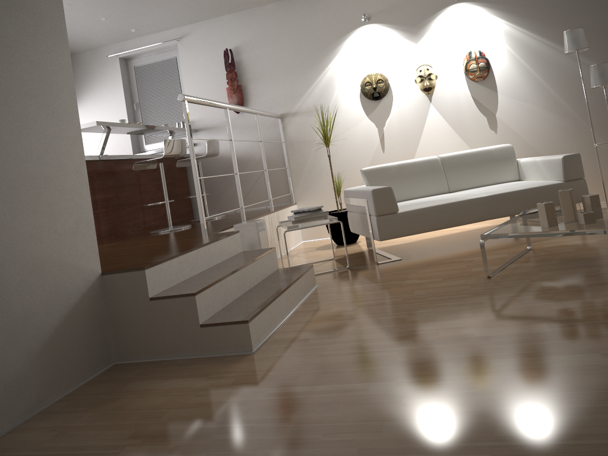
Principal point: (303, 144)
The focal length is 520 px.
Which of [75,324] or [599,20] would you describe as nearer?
[75,324]

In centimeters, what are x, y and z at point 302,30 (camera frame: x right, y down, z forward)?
(-2, -132, 599)

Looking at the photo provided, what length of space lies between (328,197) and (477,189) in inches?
74.7

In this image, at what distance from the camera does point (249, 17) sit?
617cm

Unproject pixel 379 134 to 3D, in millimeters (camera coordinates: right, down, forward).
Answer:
(830, -114, 5744)

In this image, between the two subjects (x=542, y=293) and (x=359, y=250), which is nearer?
(x=542, y=293)

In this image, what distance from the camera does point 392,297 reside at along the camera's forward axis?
295cm

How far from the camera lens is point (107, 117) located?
6.67 metres

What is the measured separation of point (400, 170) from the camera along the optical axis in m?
4.59

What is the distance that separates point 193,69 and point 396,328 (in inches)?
184

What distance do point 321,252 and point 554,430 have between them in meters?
3.68

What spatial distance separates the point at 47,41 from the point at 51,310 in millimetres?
1264

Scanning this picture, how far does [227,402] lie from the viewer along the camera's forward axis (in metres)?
1.90

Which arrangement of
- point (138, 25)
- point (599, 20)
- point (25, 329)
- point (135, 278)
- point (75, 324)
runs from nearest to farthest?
point (25, 329) < point (75, 324) < point (135, 278) < point (599, 20) < point (138, 25)

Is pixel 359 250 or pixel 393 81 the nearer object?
pixel 359 250

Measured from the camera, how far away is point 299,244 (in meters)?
5.80

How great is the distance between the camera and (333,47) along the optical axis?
5889 millimetres

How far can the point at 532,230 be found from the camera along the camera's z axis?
2.92m

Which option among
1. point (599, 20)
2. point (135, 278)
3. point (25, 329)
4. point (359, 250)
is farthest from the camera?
point (599, 20)

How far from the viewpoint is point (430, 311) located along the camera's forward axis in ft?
8.47

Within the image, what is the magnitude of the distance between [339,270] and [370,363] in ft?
6.37

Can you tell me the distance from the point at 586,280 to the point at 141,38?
18.4 ft

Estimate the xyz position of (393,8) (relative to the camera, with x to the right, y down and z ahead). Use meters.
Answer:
(0.98, -1.50, 5.71)
